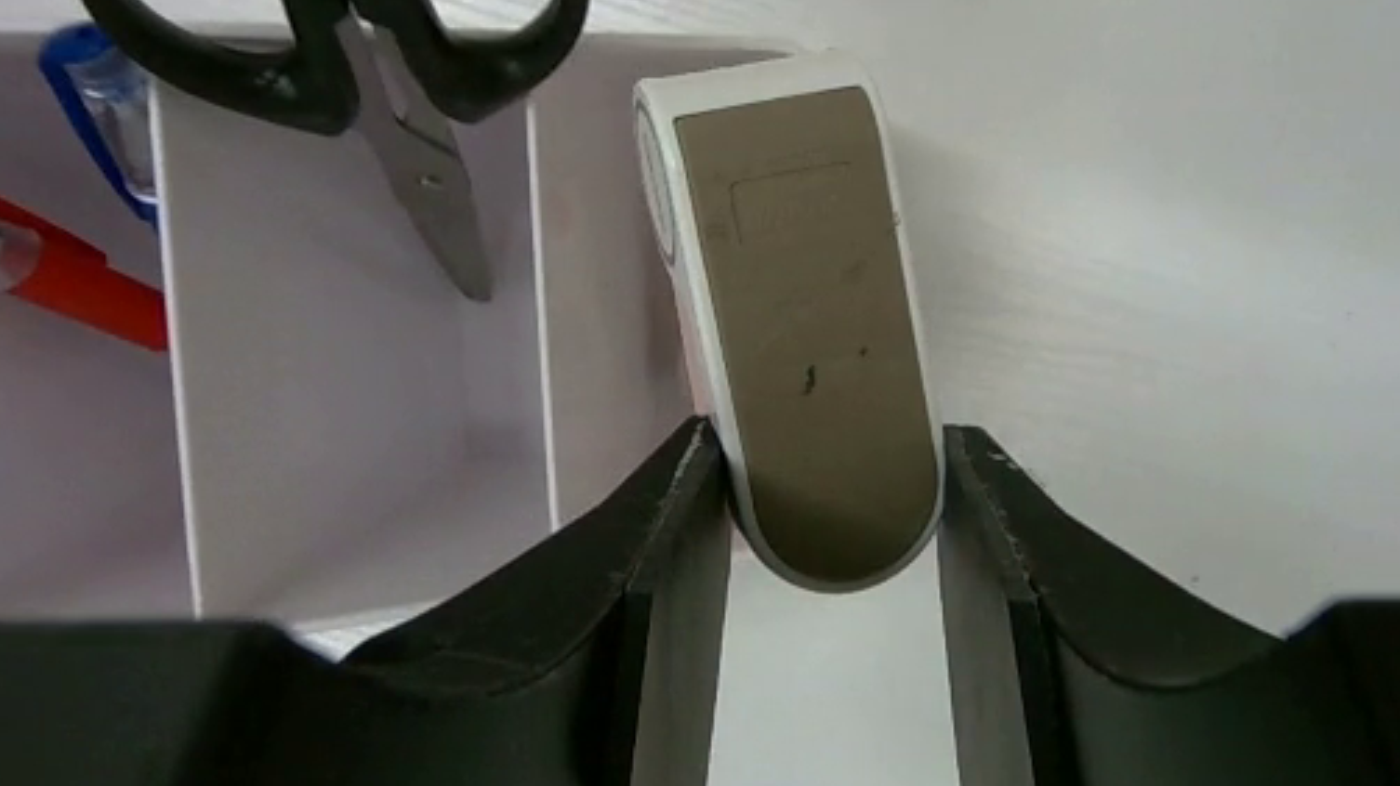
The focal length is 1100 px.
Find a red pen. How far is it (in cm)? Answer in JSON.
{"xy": [9, 252], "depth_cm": 17.3}
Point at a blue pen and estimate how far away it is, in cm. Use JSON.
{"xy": [101, 87], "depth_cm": 15.7}
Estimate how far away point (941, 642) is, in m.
0.281
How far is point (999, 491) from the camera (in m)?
0.112
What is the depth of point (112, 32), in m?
0.144
